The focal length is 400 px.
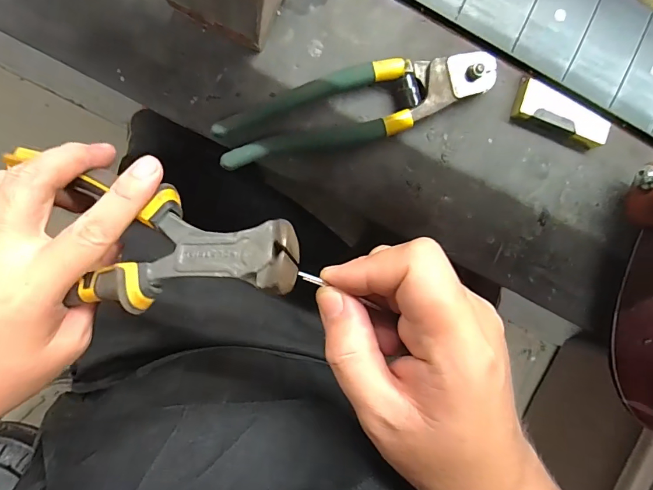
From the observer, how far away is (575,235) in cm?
29.5

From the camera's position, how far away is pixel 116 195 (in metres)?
0.212

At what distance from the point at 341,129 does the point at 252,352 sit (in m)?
0.210

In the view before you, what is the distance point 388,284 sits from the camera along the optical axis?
16.9 centimetres

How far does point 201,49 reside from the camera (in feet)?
0.871

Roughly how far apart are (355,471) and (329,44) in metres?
0.270

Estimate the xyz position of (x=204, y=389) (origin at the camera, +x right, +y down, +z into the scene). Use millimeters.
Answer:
(-98, 116, 316)

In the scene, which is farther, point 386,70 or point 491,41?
point 386,70

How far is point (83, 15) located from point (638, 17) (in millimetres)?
311

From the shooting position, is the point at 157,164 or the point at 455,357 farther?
the point at 157,164

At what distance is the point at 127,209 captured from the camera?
8.41 inches

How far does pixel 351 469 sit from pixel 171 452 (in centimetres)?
11.2

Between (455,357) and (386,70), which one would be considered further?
(386,70)

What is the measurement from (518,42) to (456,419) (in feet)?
0.522

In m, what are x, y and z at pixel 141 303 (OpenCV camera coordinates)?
(-0.102, 0.032, 0.218)

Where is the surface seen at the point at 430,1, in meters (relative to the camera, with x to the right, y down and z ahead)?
(0.043, -0.100, 0.163)

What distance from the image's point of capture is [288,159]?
10.79 inches

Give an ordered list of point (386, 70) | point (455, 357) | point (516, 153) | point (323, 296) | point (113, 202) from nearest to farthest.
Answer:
point (455, 357) < point (323, 296) < point (113, 202) < point (386, 70) < point (516, 153)

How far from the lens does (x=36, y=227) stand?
0.211 meters

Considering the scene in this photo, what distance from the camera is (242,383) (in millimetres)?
320

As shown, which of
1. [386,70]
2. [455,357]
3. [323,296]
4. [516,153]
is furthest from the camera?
[516,153]

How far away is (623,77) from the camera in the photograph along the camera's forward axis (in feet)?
0.560

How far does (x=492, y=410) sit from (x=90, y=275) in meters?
0.217
